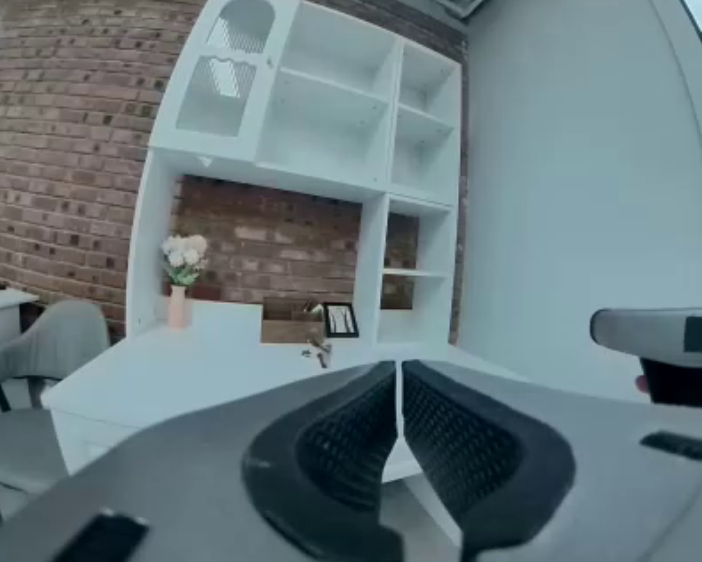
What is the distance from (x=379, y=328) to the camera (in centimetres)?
108.9

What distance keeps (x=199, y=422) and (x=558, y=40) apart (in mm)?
1554

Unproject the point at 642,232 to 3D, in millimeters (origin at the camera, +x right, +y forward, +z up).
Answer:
(899, 541, 111)

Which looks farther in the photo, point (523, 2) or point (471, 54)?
point (471, 54)

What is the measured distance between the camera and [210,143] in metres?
0.638

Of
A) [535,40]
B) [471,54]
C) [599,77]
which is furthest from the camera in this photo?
[471,54]

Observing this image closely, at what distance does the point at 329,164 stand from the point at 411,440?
3.394 feet

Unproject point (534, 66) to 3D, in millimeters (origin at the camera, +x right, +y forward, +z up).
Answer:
(836, 817, 979)

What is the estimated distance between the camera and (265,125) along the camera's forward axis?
0.737 meters

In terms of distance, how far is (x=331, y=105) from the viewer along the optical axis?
2.800 ft

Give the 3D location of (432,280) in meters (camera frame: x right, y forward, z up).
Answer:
(0.314, 1.011, -0.002)

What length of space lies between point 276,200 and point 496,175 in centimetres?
102.2

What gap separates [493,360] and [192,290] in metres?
1.288

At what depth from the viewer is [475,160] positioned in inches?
48.50

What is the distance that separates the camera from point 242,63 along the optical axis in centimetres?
62.4

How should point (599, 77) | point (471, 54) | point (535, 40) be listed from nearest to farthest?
point (599, 77) → point (535, 40) → point (471, 54)

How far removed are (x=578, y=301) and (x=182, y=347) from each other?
1.269 m

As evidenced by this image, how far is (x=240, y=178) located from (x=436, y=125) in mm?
751

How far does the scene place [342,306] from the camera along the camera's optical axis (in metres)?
1.056

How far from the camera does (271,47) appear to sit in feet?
2.081

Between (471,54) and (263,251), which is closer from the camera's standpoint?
(263,251)

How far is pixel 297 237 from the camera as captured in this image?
3.490 ft
